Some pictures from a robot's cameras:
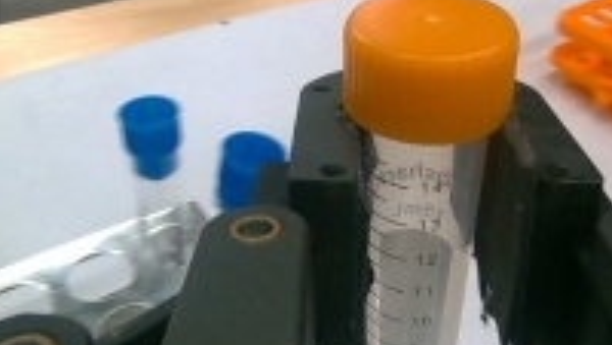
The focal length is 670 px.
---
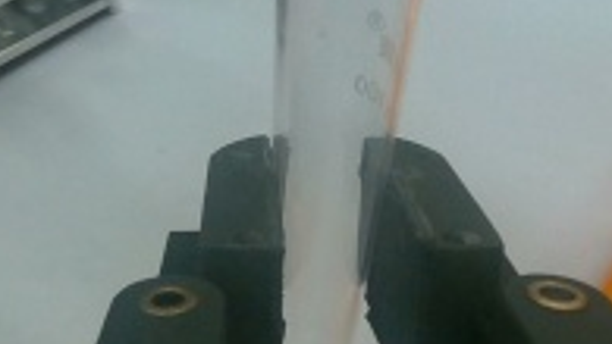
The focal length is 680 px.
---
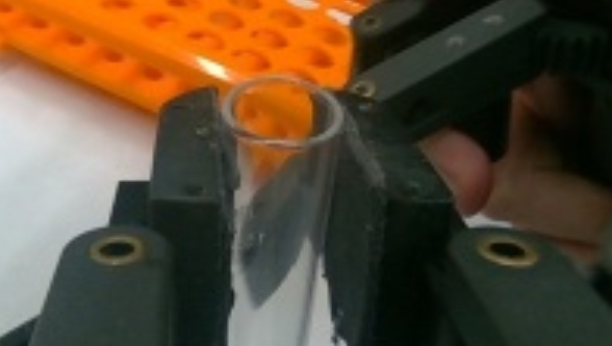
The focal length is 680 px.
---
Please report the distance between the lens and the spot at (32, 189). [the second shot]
From where the picture was taken, the spot at (32, 189) is about 28.6cm away.
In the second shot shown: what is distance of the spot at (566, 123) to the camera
The spot at (566, 123) sits 28.2cm from the camera.
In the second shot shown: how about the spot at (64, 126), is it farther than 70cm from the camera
no
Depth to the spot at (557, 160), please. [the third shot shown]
Seen from the camera, the spot at (557, 160) lies at a depth of 20.4cm.
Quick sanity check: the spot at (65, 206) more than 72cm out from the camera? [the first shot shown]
no
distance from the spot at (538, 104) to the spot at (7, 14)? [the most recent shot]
The direct distance between the spot at (538, 104) and the spot at (7, 14) works out to 25.0cm.
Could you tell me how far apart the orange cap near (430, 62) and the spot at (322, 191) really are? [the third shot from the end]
The 3D distance between the orange cap near (430, 62) and the spot at (322, 191) comes to 2.1cm.
